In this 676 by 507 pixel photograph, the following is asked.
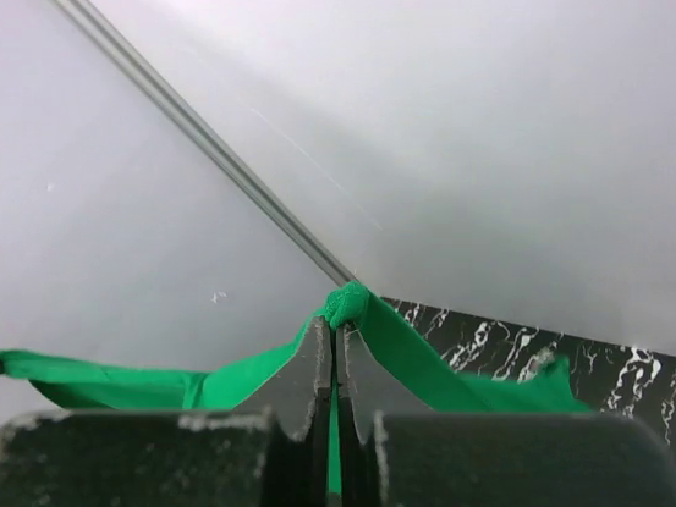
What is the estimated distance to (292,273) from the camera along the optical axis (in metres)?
0.93

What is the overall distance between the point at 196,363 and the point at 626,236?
0.67 metres

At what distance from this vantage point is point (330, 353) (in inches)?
4.49

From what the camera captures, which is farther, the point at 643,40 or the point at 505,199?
the point at 505,199

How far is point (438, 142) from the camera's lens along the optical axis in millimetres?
502

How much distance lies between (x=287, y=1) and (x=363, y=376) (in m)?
0.45

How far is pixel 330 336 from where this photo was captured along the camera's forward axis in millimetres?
129

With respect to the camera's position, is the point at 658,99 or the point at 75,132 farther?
the point at 75,132

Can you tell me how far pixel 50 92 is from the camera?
2.197ft

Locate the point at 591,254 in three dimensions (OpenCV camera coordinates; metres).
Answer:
(0.273, 0.001, 0.513)

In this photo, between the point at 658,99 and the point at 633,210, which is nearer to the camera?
the point at 658,99

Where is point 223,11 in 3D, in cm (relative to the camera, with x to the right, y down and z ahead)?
(-12.4, -26.1, 52.0)

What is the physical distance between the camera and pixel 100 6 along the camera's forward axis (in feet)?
2.16

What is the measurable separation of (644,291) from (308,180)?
0.47 meters

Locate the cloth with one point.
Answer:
(434, 362)

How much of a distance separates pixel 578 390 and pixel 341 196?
1.391 ft

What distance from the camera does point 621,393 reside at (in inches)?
23.17

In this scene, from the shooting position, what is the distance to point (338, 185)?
27.65 inches
